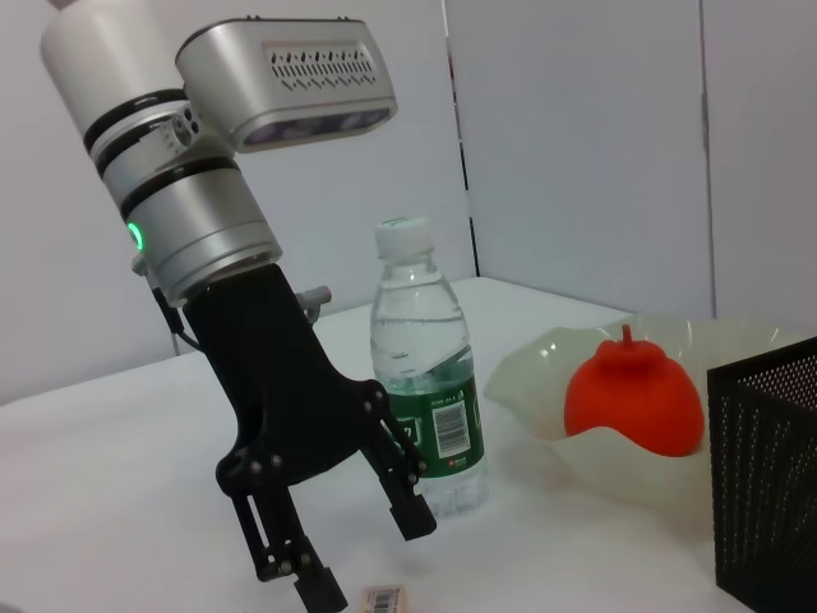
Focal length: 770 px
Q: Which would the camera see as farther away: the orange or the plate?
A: The plate.
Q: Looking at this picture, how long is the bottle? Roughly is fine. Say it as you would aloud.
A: Eighteen centimetres.
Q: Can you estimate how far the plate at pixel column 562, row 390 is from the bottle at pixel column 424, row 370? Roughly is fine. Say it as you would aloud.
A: Sixteen centimetres.
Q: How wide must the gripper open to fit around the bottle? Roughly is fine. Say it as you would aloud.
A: Six centimetres.
